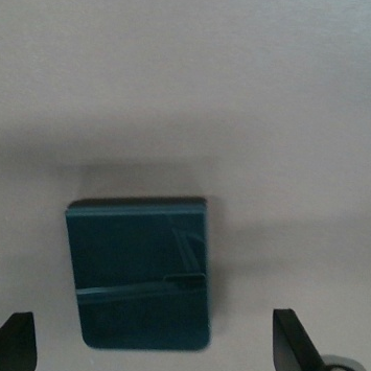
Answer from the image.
to get to the phone @ (141, 272), which way does the gripper go and how far on each axis -> Left 0.9 cm / up 0.3 cm / forward 4.2 cm.
